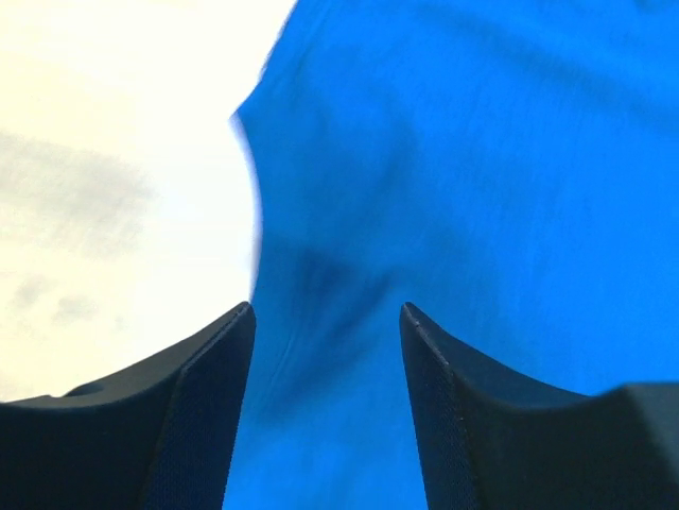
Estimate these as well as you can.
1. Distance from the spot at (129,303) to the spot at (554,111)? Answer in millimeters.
203mm
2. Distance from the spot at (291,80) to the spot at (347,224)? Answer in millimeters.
65mm
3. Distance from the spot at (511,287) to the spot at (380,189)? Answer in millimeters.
73mm
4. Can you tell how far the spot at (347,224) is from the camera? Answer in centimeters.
18.1cm
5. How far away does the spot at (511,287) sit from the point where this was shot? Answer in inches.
7.2in
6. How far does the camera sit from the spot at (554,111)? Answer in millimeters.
169mm
